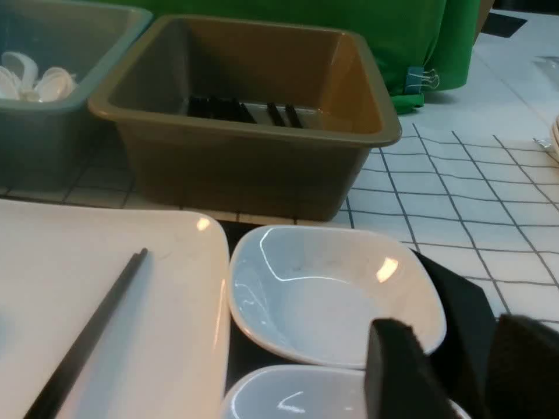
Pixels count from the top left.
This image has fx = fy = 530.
Operator: How far is the point at (327,333) from me, looking through this camera (meters)? Number only.
Robot: 0.335
Operator: How far is the point at (411,335) from me, looking through this camera (meters)? Number only.
Robot: 0.101
Operator: How far is the point at (442,303) from me, looking through this camera (meters)? Number only.
Robot: 0.346
Operator: How far is the point at (176,363) from me, looking through this camera (meters)? Number only.
Robot: 0.298
Operator: How far is the point at (555,326) from me, looking through this camera (meters)? Number only.
Robot: 0.369
Operator: How far is the point at (29,257) from me, looking through this camera (meters)? Number only.
Robot: 0.360
Operator: Is the point at (479,36) less than 0.7 m from the camera? Write 1 for yes and 0 for no.
Robot: 0
